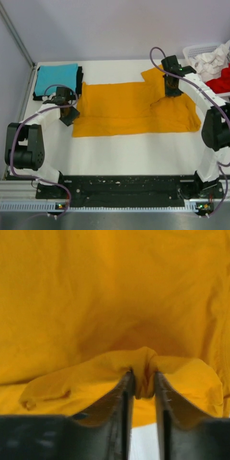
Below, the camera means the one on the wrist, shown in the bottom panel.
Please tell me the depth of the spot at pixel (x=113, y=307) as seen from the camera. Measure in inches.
about 9.4 inches

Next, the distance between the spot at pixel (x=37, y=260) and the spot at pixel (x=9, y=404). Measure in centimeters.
about 17.8 centimeters

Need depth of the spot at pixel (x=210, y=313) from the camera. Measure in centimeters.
about 24.0 centimeters

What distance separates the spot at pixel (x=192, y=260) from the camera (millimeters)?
about 220 millimeters

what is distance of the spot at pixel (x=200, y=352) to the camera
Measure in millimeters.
about 257 millimeters

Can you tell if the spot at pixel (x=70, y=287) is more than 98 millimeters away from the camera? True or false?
true

